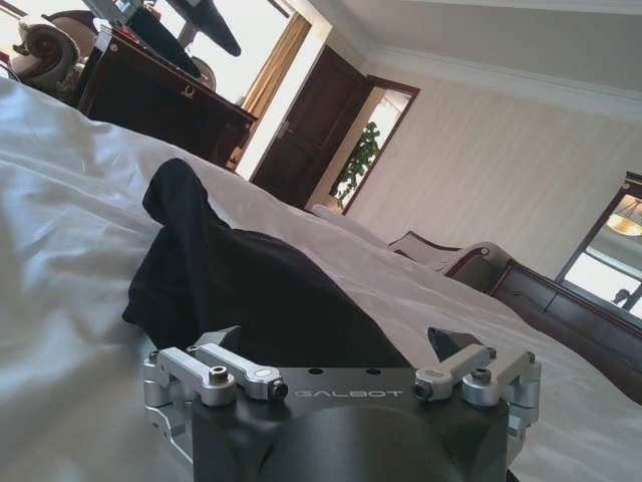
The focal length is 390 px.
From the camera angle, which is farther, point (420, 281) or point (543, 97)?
point (543, 97)

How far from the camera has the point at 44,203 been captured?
28.0 cm

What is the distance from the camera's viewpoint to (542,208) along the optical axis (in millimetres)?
3335

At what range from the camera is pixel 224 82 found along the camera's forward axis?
13.572ft

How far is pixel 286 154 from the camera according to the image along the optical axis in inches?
191.67

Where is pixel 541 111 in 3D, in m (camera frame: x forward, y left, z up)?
(3.530, -2.032, 1.201)

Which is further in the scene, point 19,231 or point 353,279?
point 353,279

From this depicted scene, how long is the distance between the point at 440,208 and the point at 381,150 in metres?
1.134

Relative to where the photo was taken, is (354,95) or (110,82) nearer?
(110,82)

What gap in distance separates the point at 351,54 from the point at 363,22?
0.385 metres

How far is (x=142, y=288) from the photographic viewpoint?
243mm

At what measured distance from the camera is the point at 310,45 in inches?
176.76

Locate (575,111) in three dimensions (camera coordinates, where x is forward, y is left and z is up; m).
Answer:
(3.337, -2.215, 1.137)

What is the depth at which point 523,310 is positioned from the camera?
110.62 inches

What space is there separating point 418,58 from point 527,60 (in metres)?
1.431

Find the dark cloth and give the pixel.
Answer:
(242,286)

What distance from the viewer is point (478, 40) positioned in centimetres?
358.9

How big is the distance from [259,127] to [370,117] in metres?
1.423
